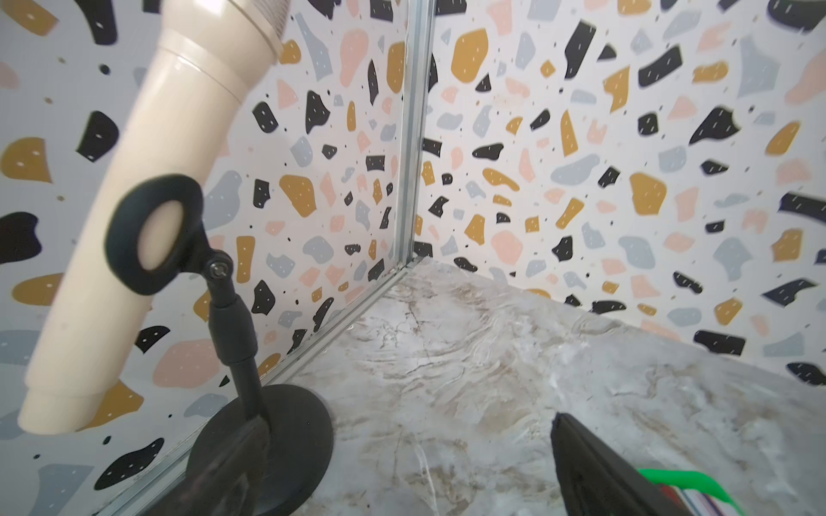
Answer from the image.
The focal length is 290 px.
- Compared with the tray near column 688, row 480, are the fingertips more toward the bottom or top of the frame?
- Top.
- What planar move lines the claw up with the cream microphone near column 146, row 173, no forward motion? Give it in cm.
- 11.6 cm left / 6.5 cm up.
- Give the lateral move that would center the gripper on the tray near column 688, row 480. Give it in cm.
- 22.4 cm right.
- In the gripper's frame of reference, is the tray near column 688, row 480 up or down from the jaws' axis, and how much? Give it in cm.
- 15.7 cm down.
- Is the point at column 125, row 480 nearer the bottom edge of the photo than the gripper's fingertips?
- Yes.
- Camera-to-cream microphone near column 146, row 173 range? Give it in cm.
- 12.9 cm.
